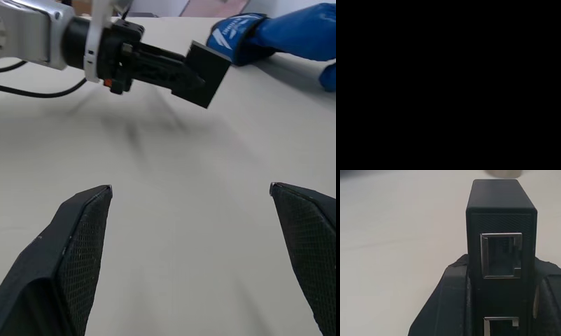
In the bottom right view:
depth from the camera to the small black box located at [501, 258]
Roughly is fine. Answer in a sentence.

The small black box located at [501, 258] sits about 8 centimetres away.

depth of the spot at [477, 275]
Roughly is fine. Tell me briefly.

The spot at [477, 275] sits about 8 centimetres away.

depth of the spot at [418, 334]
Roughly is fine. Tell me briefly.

The spot at [418, 334] sits about 6 centimetres away.

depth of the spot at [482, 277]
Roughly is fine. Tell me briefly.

The spot at [482, 277] sits about 8 centimetres away.

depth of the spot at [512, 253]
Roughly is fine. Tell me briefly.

The spot at [512, 253] sits about 8 centimetres away.

